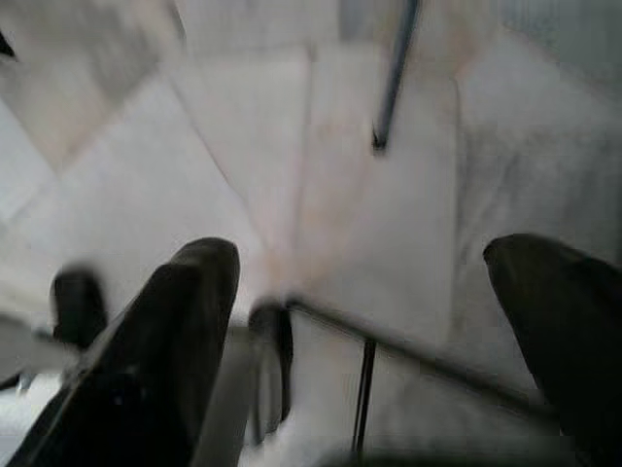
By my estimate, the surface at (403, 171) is 0.61m from the camera.
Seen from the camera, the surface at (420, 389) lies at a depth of 0.62m.
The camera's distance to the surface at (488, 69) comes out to 0.61m.
